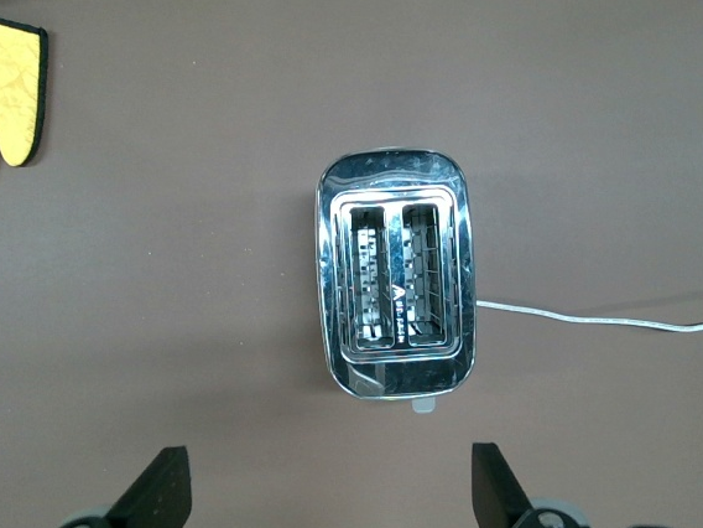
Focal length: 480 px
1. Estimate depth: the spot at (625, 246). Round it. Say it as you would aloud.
Sixty-five centimetres.
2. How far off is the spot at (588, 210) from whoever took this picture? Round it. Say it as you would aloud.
Sixty-five centimetres.
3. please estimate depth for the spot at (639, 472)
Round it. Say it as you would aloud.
Sixty-five centimetres.
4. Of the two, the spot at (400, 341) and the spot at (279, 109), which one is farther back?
The spot at (279, 109).
